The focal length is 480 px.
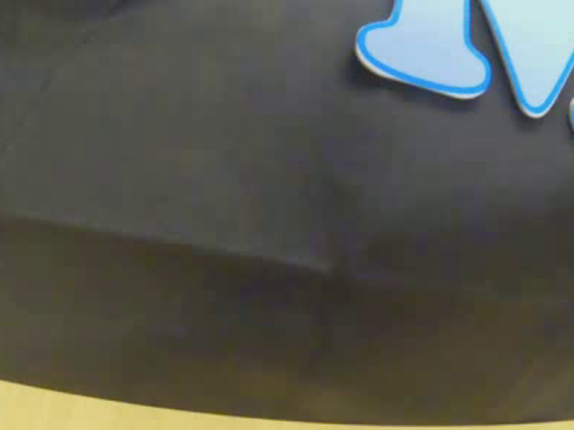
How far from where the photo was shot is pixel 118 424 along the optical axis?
0.38 meters

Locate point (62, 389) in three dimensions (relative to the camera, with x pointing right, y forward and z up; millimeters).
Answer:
(-229, 417, -208)

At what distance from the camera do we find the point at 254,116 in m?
0.38

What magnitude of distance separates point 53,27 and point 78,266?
9.56 inches

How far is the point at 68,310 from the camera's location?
0.39m

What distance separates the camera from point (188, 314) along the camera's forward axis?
414 mm

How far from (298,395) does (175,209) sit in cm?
25.9

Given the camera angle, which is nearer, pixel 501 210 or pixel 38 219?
pixel 38 219

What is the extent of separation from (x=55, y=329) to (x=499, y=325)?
0.47m

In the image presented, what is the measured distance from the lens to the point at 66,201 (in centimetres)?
36.8

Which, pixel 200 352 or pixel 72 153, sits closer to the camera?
pixel 72 153

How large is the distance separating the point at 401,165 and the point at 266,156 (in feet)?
0.39

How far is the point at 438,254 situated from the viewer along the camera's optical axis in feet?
1.44

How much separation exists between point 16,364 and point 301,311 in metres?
0.30

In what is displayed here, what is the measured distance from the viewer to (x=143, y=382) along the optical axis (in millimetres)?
429

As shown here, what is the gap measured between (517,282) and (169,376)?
1.266 ft

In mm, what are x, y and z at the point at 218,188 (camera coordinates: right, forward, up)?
(-56, 388, 25)

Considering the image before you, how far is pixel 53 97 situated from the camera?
34.4 centimetres

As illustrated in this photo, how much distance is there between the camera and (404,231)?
1.394 feet

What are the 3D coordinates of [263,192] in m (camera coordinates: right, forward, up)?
(-0.019, 0.395, 0.021)

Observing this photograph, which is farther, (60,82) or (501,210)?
(501,210)
